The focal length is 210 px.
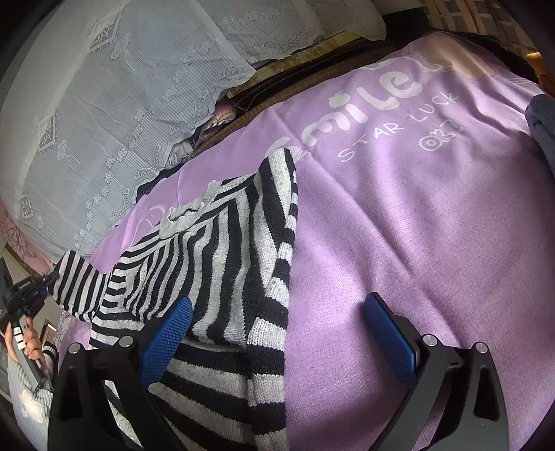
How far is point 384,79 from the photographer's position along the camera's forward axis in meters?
0.208

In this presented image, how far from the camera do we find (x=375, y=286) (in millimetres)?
101

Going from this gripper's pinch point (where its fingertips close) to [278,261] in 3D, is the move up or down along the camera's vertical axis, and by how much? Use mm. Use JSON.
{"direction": "up", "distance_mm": 21}

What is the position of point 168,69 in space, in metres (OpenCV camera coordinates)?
(-0.295, -0.442, 0.381)

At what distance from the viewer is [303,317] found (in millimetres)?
109

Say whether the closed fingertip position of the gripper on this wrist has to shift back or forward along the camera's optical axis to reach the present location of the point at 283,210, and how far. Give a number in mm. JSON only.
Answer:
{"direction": "forward", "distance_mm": 21}

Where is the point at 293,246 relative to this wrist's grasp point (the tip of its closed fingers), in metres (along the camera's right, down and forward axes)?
(0.009, -0.028, 0.020)

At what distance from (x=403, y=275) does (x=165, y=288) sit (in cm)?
21.2

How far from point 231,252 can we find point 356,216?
10.2 cm

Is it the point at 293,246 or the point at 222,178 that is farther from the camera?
the point at 222,178

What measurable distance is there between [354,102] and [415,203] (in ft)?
0.589

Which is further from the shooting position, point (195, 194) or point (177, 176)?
point (177, 176)

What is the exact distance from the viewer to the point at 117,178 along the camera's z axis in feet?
1.894

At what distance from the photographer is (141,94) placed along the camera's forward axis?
41.7 centimetres

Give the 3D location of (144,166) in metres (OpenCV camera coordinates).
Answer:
(-0.450, -0.230, 0.579)

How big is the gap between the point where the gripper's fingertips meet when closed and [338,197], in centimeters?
8.3

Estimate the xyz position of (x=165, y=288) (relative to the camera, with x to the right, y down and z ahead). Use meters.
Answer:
(-0.119, 0.057, 0.196)

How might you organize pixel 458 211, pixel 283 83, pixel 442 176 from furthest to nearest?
pixel 283 83 → pixel 442 176 → pixel 458 211

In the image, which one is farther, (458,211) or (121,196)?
(121,196)

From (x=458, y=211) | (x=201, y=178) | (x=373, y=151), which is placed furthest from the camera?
(x=201, y=178)

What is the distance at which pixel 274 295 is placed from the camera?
11.2cm

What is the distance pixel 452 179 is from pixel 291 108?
26.0 cm

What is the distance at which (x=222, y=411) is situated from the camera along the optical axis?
0.083 m

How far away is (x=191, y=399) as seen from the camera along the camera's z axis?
0.312 feet

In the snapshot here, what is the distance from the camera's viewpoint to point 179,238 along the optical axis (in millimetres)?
249

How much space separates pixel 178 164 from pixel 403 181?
0.645m

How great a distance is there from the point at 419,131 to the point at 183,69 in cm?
56.1
